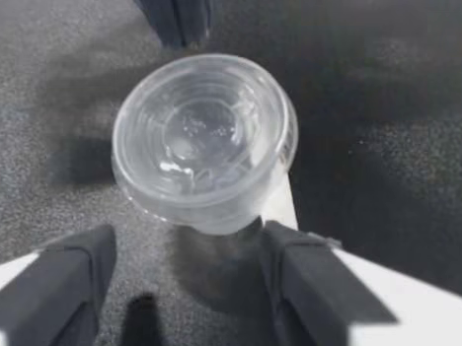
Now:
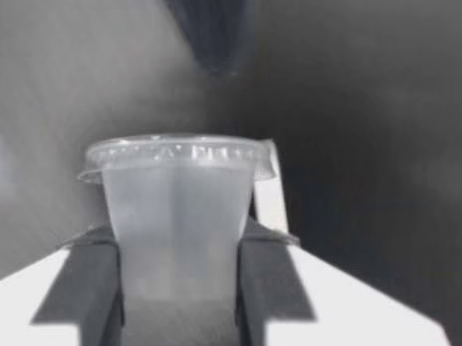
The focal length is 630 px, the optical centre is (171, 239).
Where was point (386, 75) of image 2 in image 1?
out of view
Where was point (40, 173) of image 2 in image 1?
[12, 134]
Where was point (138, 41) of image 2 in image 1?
out of view
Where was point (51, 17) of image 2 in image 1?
out of view
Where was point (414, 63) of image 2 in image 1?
out of view
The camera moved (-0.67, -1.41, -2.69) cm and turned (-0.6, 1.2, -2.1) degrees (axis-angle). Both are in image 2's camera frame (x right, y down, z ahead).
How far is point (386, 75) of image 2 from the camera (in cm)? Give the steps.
Same point in image 1: out of view, so can't triangulate
Depth: about 21.3 cm
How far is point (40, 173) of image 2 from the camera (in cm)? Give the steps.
Same point in image 1: (12, 134)
Lens distortion: small
With the camera's turn undone = (12, 134) rotated by (0.6, -1.2, 2.1) degrees = (2, 121)
Disparity in y = 121 - 173 = -52 px
Pixels from centre = 121 - 239 = -118 px
Depth = (focal length * move down - pixels from centre * move ahead) / disparity = (630 * (-1.41) - (-118) * (-2.69)) / (-52) = (-888.3 - 317.42) / (-52) = -1205.72 / (-52) = 23.2 cm
